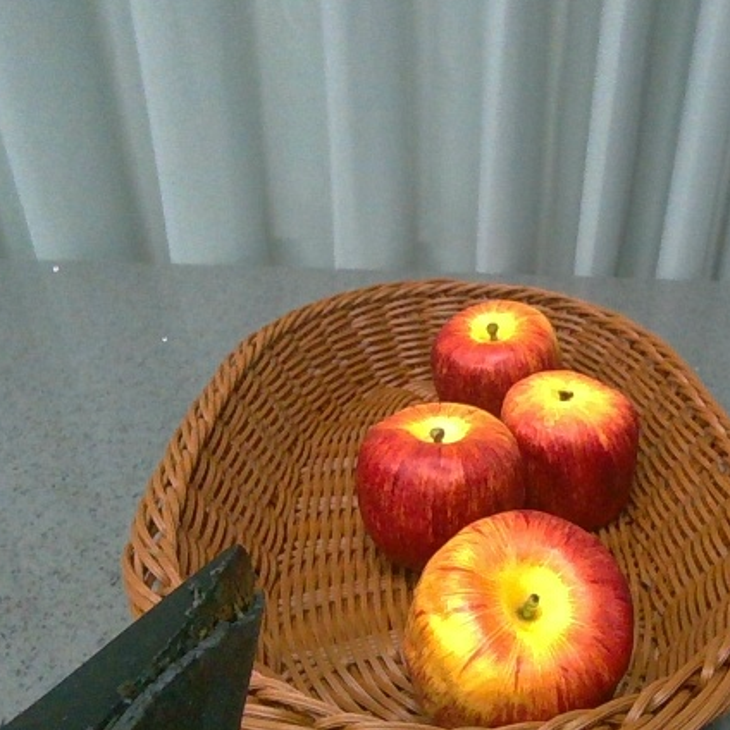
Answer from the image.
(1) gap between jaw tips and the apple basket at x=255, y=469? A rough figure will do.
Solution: That's about 0.25 m.
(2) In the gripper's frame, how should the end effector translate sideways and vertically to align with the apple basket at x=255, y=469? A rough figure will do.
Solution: Move the gripper 0.11 m left and 0.12 m down.
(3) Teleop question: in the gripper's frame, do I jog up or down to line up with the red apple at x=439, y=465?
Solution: For pointing at the red apple at x=439, y=465, the required vertical shift in gripper coordinates is down.
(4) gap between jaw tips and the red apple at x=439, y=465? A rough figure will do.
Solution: That's about 0.16 m.
